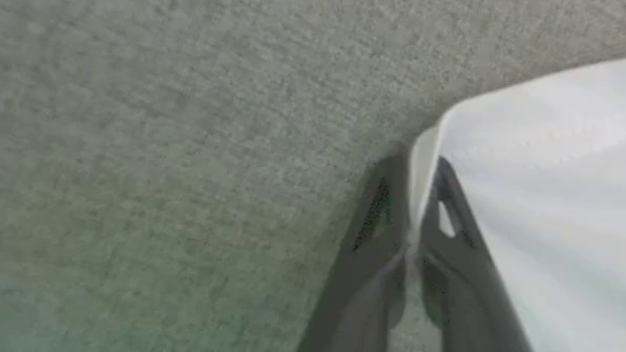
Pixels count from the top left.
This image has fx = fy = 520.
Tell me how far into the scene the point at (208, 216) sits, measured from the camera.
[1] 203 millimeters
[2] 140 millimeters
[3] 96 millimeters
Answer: [3]
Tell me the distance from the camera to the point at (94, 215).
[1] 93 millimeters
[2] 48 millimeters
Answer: [1]
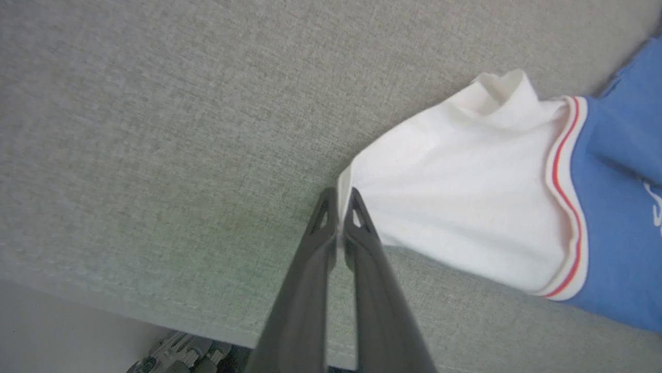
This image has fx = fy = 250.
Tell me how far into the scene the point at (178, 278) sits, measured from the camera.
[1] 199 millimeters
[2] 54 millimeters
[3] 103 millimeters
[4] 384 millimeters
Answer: [3]
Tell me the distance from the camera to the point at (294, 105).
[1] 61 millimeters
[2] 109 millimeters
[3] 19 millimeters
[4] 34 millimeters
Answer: [2]
